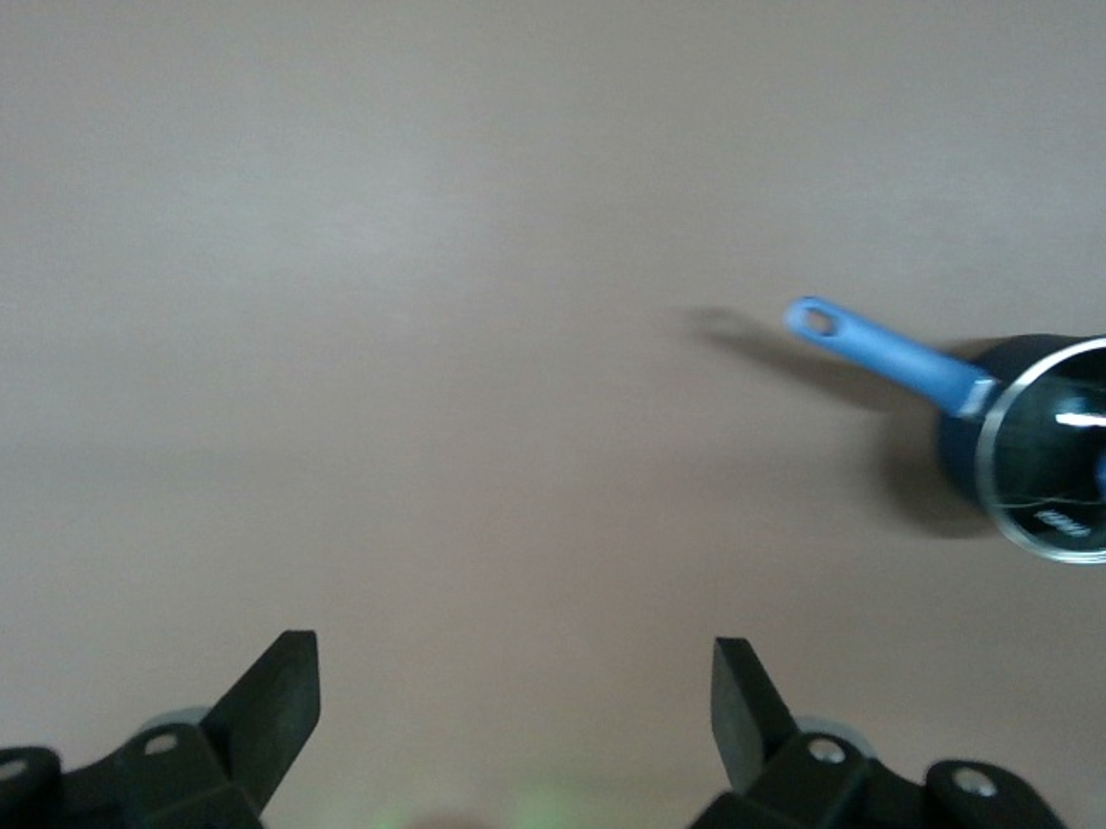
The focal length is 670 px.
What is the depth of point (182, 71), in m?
0.541
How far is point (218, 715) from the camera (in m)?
0.115
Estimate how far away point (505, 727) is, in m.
0.654
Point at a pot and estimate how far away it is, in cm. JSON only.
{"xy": [1039, 461], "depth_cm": 55.4}
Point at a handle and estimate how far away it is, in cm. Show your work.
Pixel: (942, 379)
Opposite edges: (878, 373), (898, 334)
Apparent size = √((898 - 878)² + (373 - 334)²) = 44 px
Actual size ≈ 3.0 cm
Depth = focal length × actual size / apparent size = 670 × 3.0 / 44 = 45.7 cm
